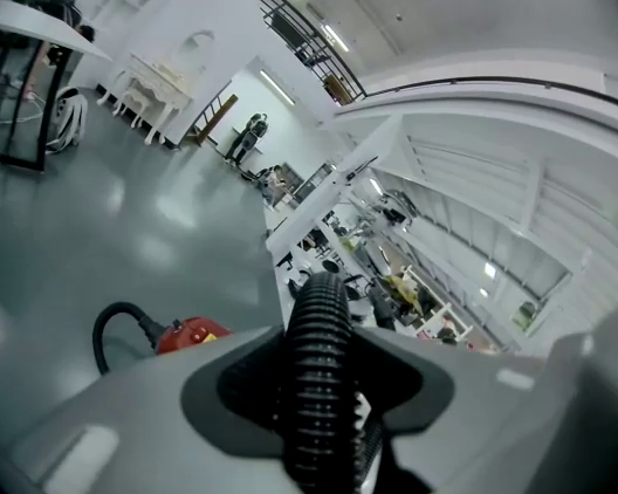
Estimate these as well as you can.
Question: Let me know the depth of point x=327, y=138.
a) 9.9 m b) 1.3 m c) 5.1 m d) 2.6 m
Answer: c

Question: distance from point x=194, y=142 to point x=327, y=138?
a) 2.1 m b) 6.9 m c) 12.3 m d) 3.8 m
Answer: d

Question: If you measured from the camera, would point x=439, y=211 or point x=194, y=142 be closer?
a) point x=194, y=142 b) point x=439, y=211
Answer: b

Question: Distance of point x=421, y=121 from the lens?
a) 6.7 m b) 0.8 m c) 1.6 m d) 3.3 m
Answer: c

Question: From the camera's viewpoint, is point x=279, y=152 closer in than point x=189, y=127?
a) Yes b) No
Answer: b

